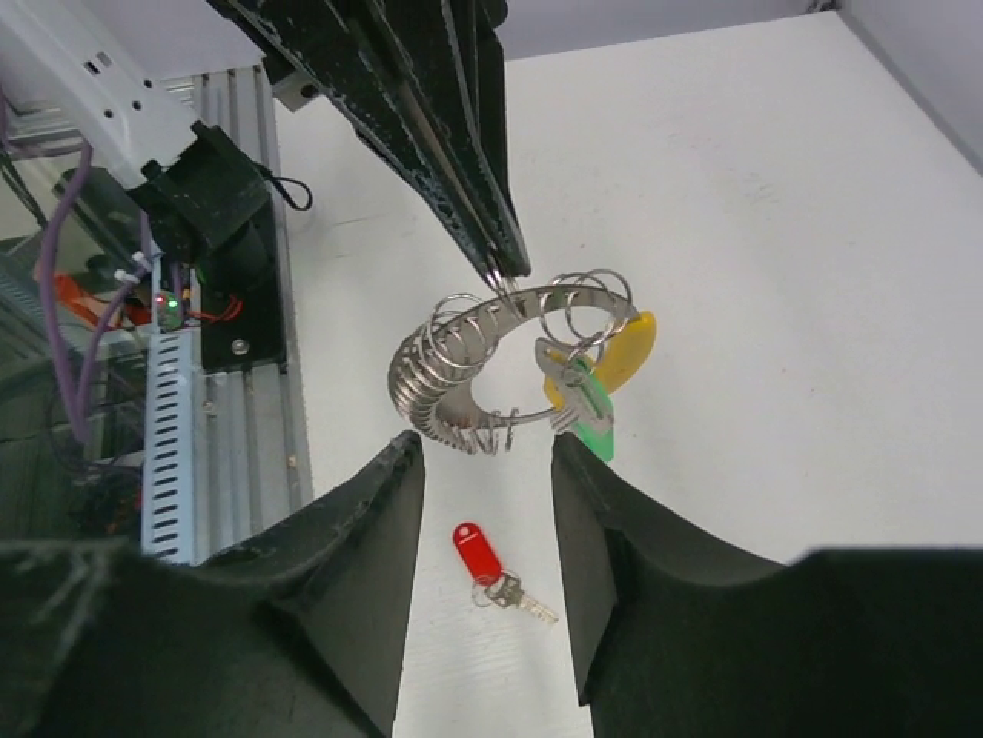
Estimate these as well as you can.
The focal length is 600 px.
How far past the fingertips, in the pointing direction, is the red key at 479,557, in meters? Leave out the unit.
0.087
